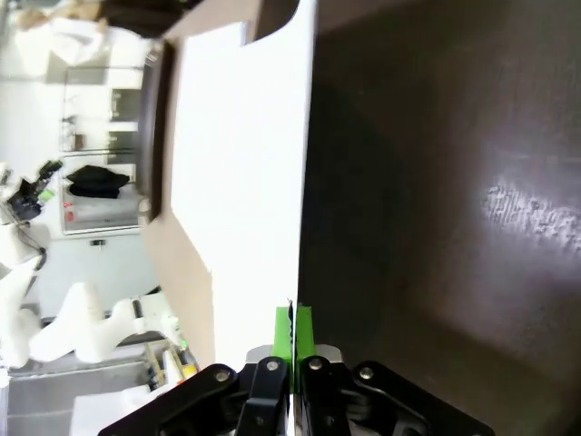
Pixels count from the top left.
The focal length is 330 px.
Query: Along the viewing direction, how far away is the surface at 55,114? Roughly is fine.
Result: 3174 mm
Query: i need the depth for the surface at 314,300
Roughly is fine.
Result: 223 mm
Query: Find the distance between the surface at 221,30 and the camera. Roughly is fine.
Result: 348 mm
Query: How far from the camera would you say the surface at 152,141 is? Roughly is fine.
Result: 580 mm
Query: What is the depth value of the surface at 452,27? Roughly is fine.
Result: 119 mm
Query: What depth does the camera see the surface at 194,315 at? Roughly is fine.
Result: 498 mm
Query: Give me the depth of the surface at 58,148. Roughly is fine.
Result: 3356 mm
